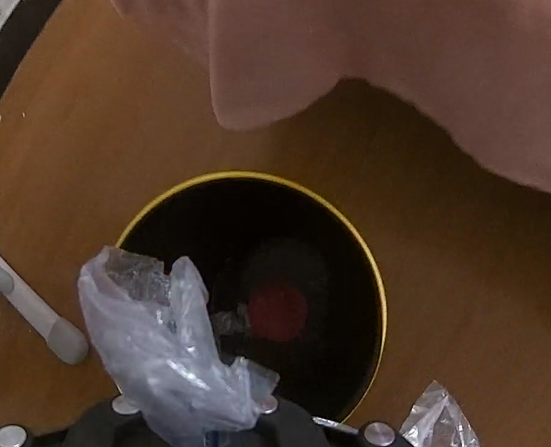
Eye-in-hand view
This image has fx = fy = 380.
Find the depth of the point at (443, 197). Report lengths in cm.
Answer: Approximately 50.6 centimetres.
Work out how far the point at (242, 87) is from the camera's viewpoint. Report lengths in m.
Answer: Estimated at 0.281 metres.
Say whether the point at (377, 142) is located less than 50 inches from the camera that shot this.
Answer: yep
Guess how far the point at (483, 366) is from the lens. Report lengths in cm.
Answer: 46.5 centimetres.
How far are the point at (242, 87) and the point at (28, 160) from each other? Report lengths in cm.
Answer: 57.8 centimetres
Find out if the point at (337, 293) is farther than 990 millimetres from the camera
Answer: nope
